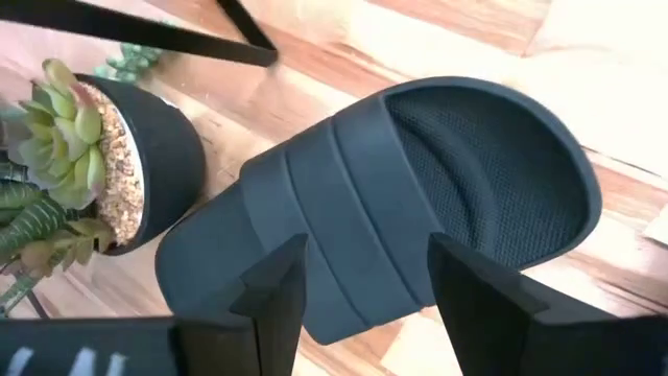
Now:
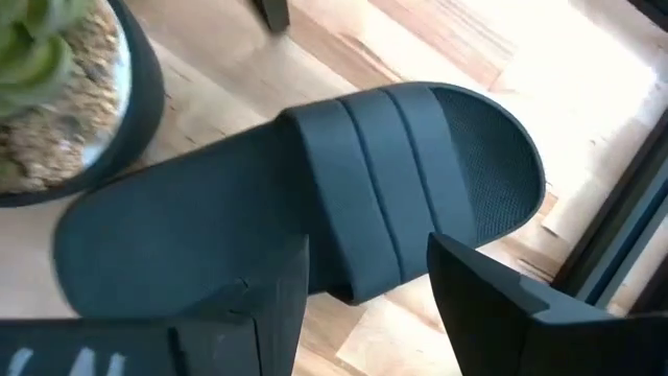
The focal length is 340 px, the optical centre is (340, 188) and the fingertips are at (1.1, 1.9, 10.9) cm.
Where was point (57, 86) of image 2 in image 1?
[101, 182]
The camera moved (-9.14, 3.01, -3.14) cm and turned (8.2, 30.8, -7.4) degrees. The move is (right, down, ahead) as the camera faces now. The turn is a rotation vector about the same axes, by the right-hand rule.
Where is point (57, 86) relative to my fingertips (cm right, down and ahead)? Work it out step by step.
In image 1: (101, 182)
Lens distortion: small
Corrected for the turn = (101, 182) rotated by (-8.2, -30.8, 7.4) degrees = (-416, 169)
Shift in x = -416 - 57 = -473 px
Pixels from centre = -416 - 340 = -756 px
Depth = (focal length × move right - pixels from centre × move ahead) / shift = (340 × (-9.14) - (-756) × (-3.14)) / (-473) = (-3107.6 - 2373.84) / (-473) = -5481.44 / (-473) = 11.6 cm
Right of the camera = (x - centre x) × depth / focal length = (57 - 340) × 11.6 / 340 = -9.7 cm
Down from the camera = (y - centre y) × depth / focal length = (86 - 188) × 11.6 / 340 = -3.5 cm
Offset = (right, down, depth) - fingertips = (-9.7, -3.5, 11.6) - (1.1, 1.9, 10.9) = (-10.8, -5.4, 0.7) cm
Between the fingers? no
